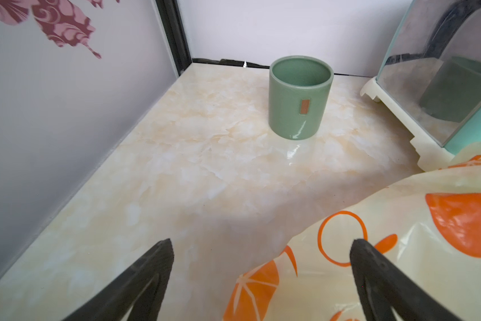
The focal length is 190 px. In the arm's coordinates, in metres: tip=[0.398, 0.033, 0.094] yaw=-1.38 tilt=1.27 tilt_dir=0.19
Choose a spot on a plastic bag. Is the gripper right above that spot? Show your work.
Plastic bag: at (445, 223)
Spot straight below the gripper: (259, 291)
Gap right in the picture ~ 0.110 m
Gap up in the picture ~ 0.017 m
Picture right, in the arm's axes = (cos(yaw), sin(yaw)) = (cos(-1.38), sin(-1.38)) = (0.190, -0.982)
Picture up, in the arm's axes = (-sin(yaw), cos(yaw)) = (0.982, 0.190)
Move = gap right * picture right + gap up * picture up = 0.110 * (0.190, -0.982) + 0.017 * (0.982, 0.190) = (0.038, -0.105) m
Target = tip + move = (0.398, 0.033) + (0.038, -0.105) = (0.436, -0.072) m
Distance to move = sqrt(0.038**2 + (-0.105)**2) = 0.112 m
Lined up (within 0.02 m)? 0.112 >= 0.02, so no
